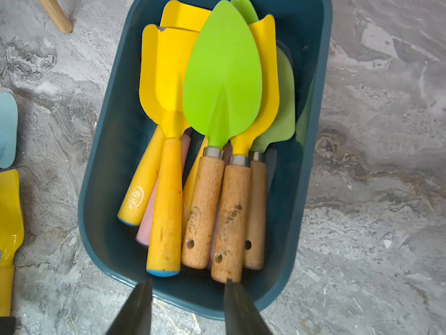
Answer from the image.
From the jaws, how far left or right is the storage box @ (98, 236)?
Left: 7.6 centimetres

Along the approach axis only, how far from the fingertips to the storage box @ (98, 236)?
8.6 centimetres

